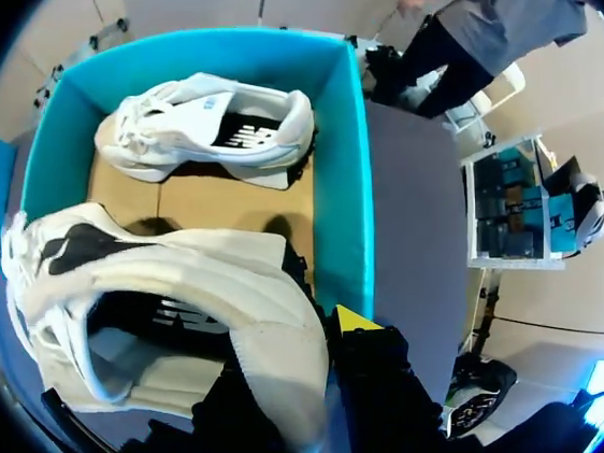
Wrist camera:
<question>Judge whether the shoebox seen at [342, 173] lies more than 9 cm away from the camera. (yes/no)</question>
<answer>yes</answer>
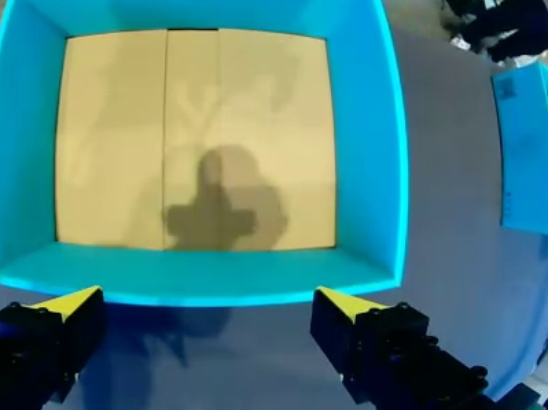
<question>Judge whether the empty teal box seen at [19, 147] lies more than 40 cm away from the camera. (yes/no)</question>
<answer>no</answer>
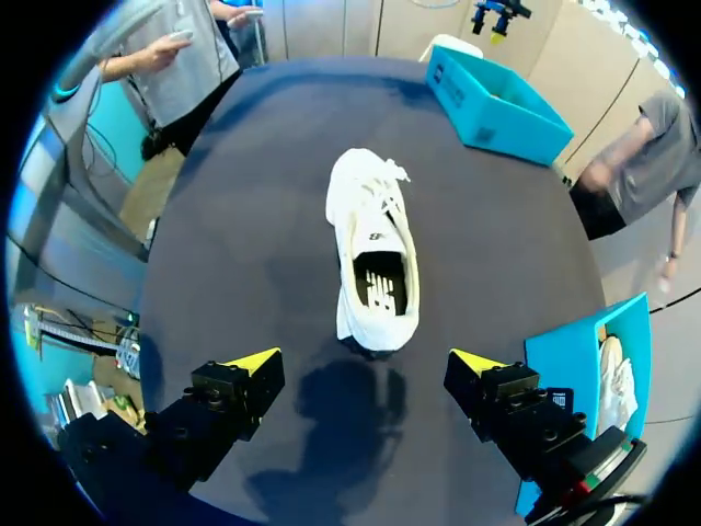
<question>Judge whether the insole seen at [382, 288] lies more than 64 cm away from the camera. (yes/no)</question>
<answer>no</answer>
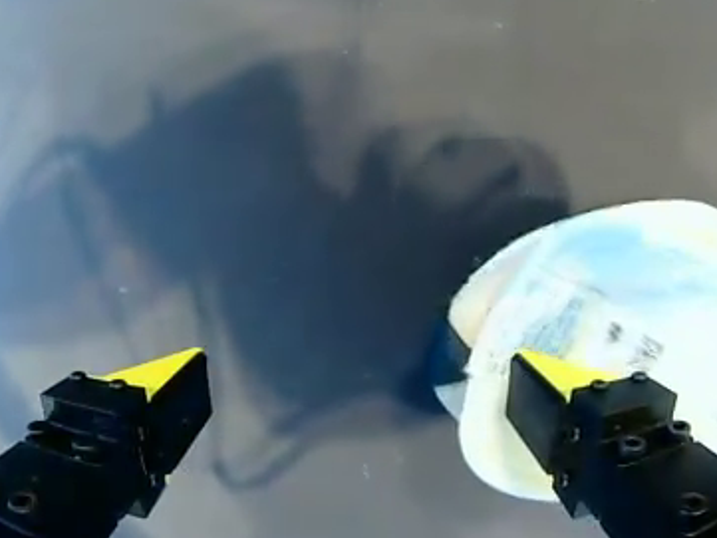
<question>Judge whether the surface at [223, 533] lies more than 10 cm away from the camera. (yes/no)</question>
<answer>yes</answer>
